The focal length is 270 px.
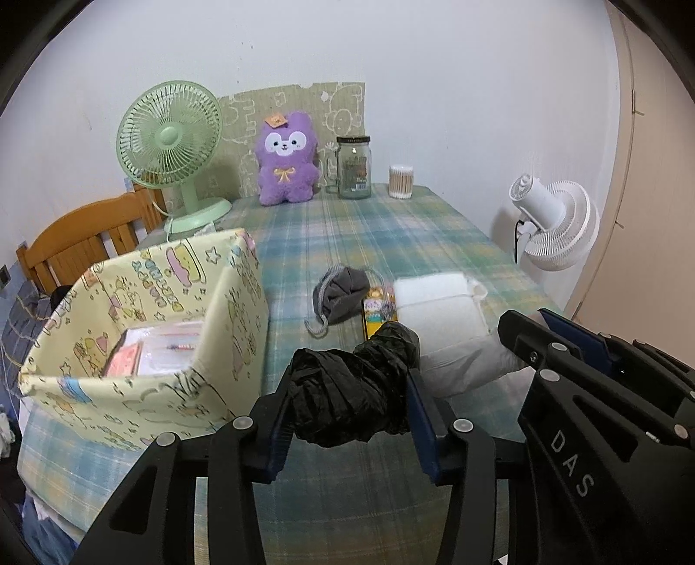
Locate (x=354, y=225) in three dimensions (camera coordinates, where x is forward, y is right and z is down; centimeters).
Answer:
(44.0, 0.7, -13.3)

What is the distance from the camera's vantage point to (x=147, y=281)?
0.671ft

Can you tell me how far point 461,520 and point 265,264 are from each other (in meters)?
0.355

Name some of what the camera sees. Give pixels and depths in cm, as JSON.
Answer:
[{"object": "crumpled black plastic bag", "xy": [352, 386], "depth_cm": 10.6}]

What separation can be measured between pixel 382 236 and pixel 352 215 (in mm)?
106

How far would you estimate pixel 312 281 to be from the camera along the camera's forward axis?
12.39 inches

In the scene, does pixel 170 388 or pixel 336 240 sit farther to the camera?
pixel 336 240

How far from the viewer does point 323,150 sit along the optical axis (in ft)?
1.908

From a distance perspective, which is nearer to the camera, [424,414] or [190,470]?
[190,470]

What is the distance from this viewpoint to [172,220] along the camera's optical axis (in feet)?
1.587

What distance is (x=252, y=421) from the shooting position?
76 mm

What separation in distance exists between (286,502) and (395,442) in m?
0.084

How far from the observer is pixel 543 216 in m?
0.549

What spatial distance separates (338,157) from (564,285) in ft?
3.899

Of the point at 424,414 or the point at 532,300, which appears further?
the point at 532,300

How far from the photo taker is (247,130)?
1.692 feet

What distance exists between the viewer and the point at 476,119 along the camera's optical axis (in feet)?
1.802

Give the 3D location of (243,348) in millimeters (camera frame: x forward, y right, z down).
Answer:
(158, -67, 28)
